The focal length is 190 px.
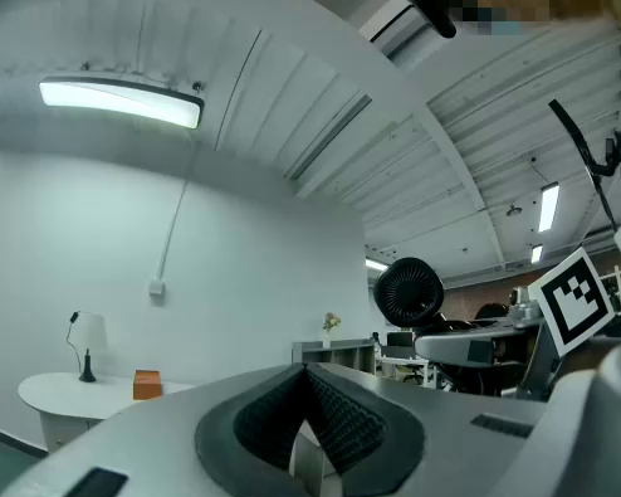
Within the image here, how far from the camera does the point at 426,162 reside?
5.620 ft

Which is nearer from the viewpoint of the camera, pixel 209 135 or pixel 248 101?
pixel 248 101

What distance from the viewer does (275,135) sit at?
1.488 meters

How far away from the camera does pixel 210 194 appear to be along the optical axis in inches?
55.55

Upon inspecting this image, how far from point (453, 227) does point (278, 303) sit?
9.749ft

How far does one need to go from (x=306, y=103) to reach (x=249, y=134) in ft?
1.745

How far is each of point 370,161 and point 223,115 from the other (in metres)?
1.350

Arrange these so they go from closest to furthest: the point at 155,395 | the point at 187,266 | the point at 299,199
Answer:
the point at 155,395
the point at 187,266
the point at 299,199

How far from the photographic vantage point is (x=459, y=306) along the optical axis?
15.822 feet

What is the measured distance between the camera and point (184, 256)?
45.63 inches

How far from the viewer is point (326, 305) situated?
172.3cm

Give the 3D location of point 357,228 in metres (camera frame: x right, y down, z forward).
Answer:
(0.597, -0.260, 2.378)

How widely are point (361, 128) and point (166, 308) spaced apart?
72.43 inches

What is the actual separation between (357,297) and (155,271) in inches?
73.50

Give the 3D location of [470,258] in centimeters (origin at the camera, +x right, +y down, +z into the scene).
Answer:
(384.5, 15.0, 380.1)

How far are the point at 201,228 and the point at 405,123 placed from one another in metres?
1.803

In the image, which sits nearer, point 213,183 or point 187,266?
point 187,266

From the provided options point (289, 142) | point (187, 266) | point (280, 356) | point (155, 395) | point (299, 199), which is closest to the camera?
point (155, 395)

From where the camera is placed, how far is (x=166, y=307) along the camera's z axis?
3.250 ft

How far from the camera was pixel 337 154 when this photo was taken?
4.754ft

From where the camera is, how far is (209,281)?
120.8cm

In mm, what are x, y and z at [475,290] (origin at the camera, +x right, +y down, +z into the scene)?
(4993, 1118, 4601)

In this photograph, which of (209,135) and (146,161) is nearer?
(146,161)
